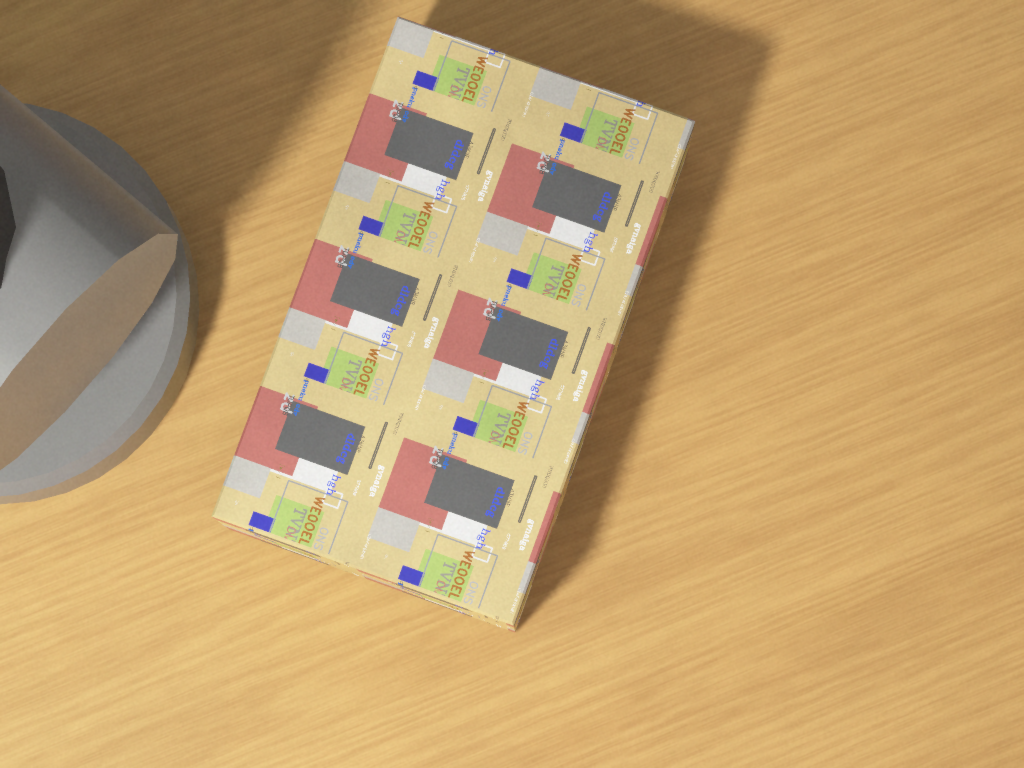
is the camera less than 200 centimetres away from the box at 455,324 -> yes
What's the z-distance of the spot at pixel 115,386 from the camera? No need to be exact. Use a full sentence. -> By my estimate, the spot at pixel 115,386 is 100 centimetres from the camera.
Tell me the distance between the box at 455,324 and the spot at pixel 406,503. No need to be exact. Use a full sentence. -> The box at 455,324 and the spot at pixel 406,503 are 6 centimetres apart.
